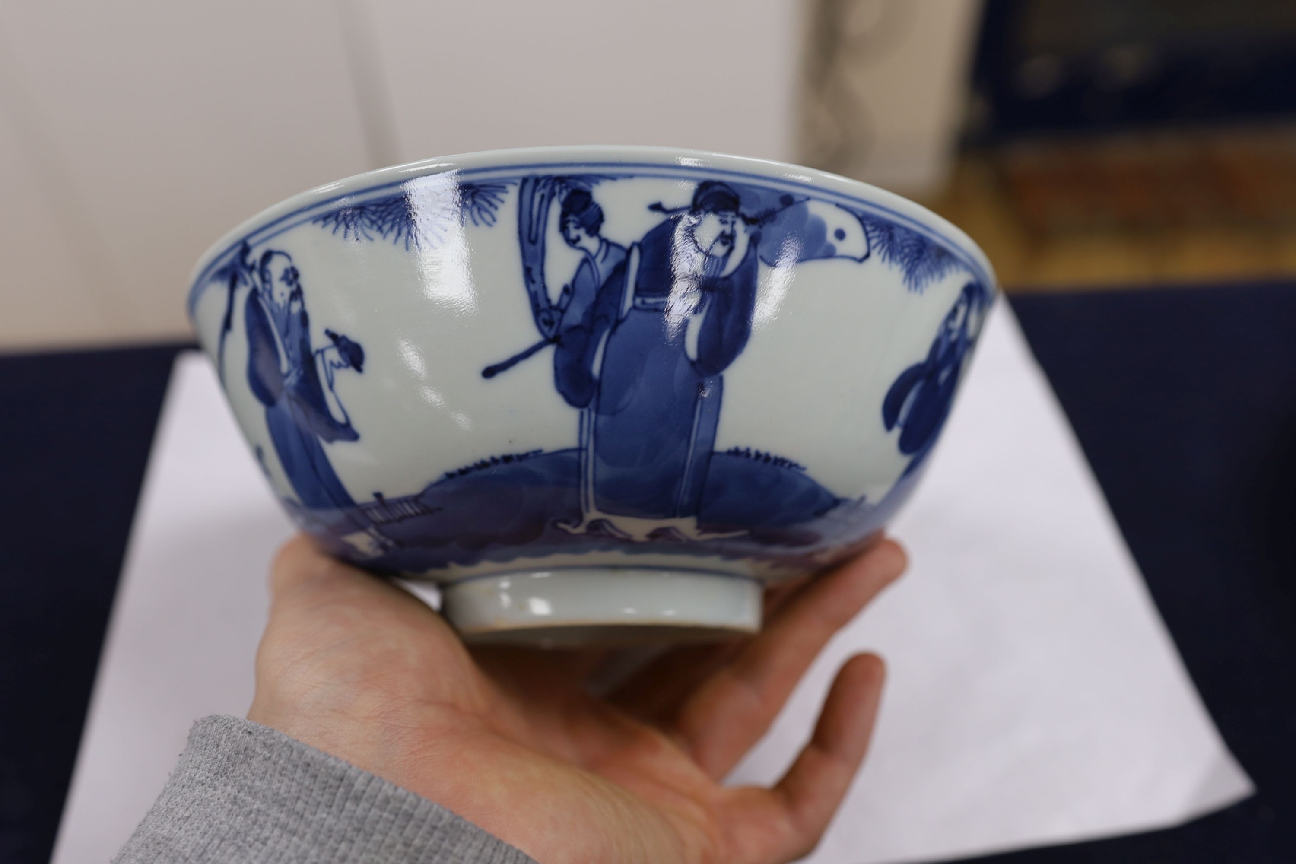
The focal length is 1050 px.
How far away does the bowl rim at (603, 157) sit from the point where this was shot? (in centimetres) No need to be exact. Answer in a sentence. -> The bowl rim at (603, 157) lies at roughly 24 centimetres from the camera.
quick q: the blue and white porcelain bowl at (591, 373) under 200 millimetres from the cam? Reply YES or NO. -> NO
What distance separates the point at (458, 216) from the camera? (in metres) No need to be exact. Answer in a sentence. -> In this image, the depth of the point at (458, 216) is roughly 0.25 metres.
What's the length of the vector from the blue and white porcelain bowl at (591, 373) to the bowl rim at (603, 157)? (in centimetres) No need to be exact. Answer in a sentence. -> The segment joining the blue and white porcelain bowl at (591, 373) and the bowl rim at (603, 157) has a length of 5 centimetres.
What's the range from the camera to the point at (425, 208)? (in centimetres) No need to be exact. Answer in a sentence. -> From the viewpoint of this photo, the point at (425, 208) is 25 centimetres away.
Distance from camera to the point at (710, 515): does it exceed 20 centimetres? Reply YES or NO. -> YES
